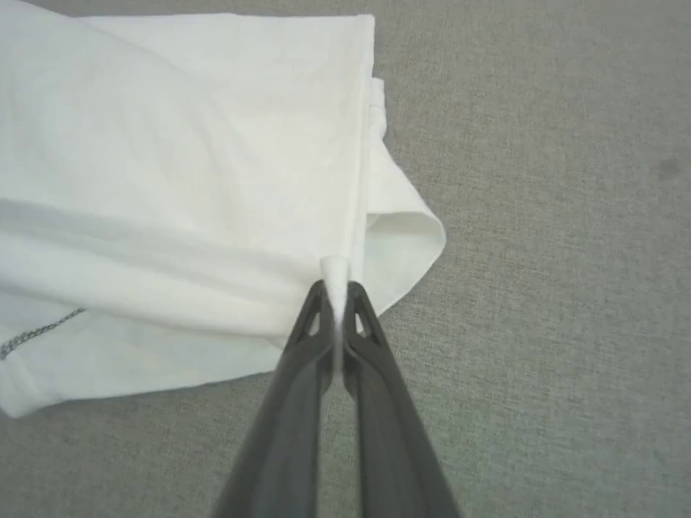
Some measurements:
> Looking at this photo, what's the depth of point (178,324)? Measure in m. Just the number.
0.132
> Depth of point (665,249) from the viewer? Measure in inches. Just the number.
6.7
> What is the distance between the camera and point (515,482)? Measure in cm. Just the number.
13.3
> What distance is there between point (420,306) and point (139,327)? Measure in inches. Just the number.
4.6
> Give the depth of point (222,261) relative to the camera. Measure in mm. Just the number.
134
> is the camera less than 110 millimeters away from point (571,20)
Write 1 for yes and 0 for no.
0
